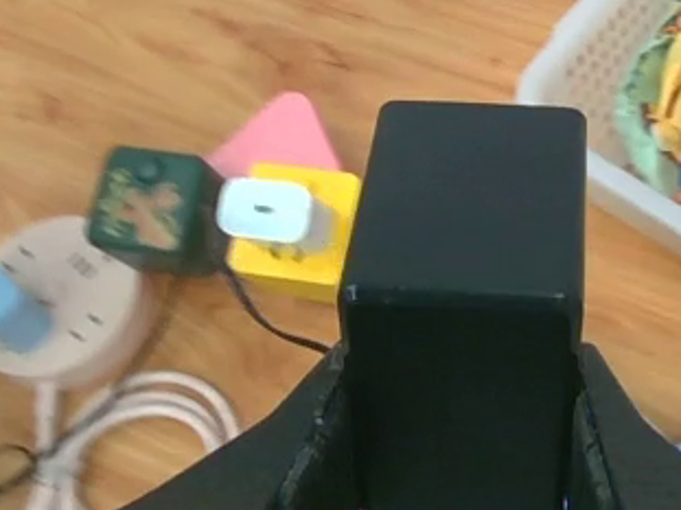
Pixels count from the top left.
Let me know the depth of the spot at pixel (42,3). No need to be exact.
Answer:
around 73 centimetres
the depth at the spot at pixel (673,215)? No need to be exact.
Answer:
around 44 centimetres
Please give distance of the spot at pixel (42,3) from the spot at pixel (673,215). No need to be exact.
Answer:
around 50 centimetres
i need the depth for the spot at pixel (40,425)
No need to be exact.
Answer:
around 55 centimetres
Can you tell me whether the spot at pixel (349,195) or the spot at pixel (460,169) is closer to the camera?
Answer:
the spot at pixel (460,169)
